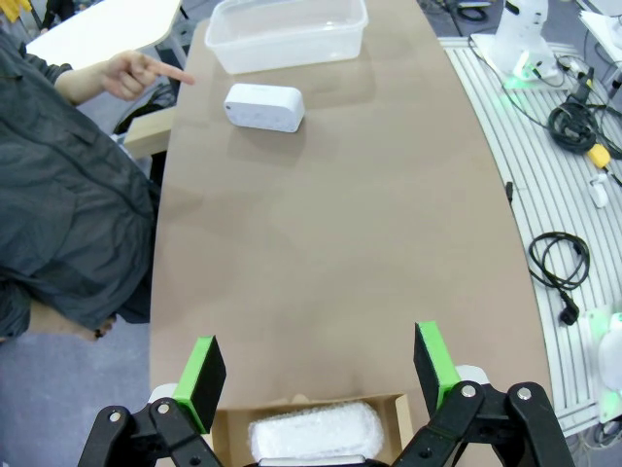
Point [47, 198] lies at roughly 44 cm from the camera.
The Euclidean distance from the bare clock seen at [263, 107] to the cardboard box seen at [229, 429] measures 51 cm.
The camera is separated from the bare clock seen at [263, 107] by 57 cm.
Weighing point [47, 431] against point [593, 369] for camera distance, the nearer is point [593, 369].
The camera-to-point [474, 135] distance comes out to 58 cm.
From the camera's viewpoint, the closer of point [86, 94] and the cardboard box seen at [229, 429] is the cardboard box seen at [229, 429].
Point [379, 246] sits 52 cm from the camera.
